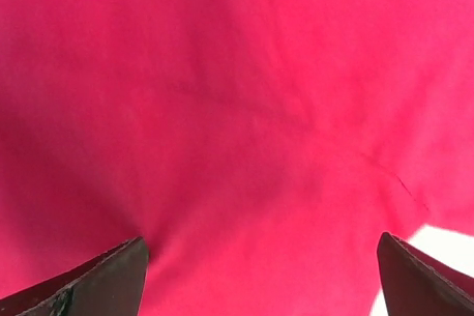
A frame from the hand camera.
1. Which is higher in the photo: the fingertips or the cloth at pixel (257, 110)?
The cloth at pixel (257, 110).
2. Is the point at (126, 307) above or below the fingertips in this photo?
Below.
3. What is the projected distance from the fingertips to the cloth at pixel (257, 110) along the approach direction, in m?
About 0.041 meters.
